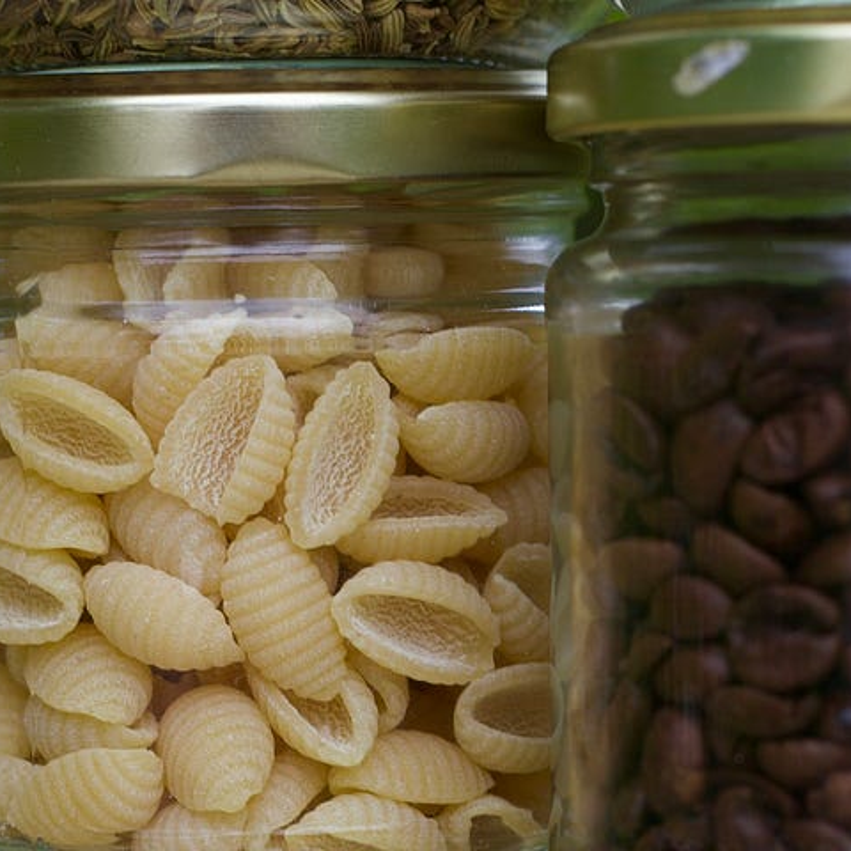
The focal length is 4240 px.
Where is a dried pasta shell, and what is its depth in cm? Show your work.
Pixel: (343, 458)
Edge pixels: (311, 548), (373, 367)
Size in the image = √((373 - 311)² + (548 - 367)²) = 191 px
Real size ≈ 1.9 cm
Depth = focal length × real size / size in the image = 4240 × 1.9 / 191 = 42.2 cm
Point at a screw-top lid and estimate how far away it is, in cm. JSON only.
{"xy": [215, 132], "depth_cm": 41.9}
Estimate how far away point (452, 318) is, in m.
0.432
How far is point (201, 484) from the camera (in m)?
0.419
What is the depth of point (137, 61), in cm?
42.7
